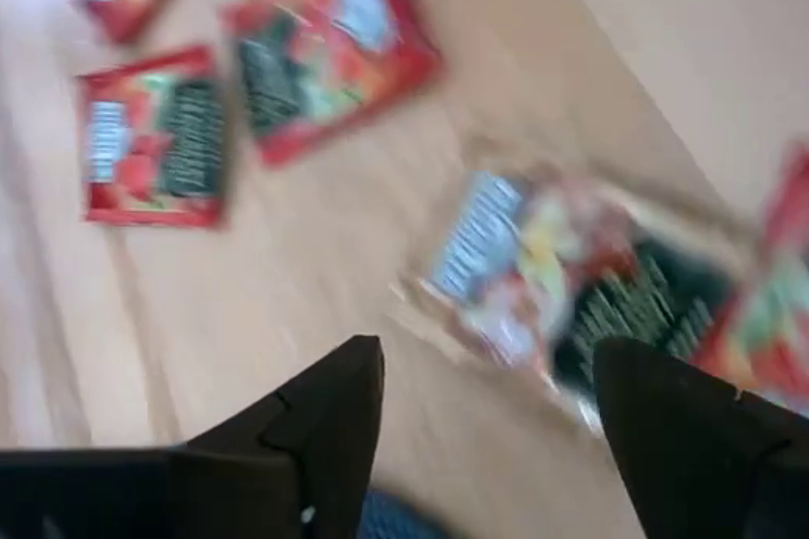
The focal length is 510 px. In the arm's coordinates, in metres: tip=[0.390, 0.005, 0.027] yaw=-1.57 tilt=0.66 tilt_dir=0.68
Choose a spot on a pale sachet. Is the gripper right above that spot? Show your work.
Pale sachet: at (563, 296)
Going straight down, the gripper lands at: (524, 343)
Offset right in the image ≈ 0.010 m
Offset up in the image ≈ 0.012 m
Image right, in the arm's axes = (cos(yaw), sin(yaw)) = (cos(-1.57), sin(-1.57)) = (0.001, -1.000)
Image up, in the arm's axes = (-sin(yaw), cos(yaw)) = (1.000, 0.001)
Move = offset right * image right + offset up * image up = 0.010 * (0.001, -1.000) + 0.012 * (1.000, 0.001) = (0.012, -0.010) m
Target = tip + move = (0.390, 0.005) + (0.012, -0.010) = (0.402, -0.005) m
Distance to move = sqrt(0.012^2 + (-0.010)^2) = 0.016 m
Lined up (within 0.02 m)? 0.016 < 0.02, so yes
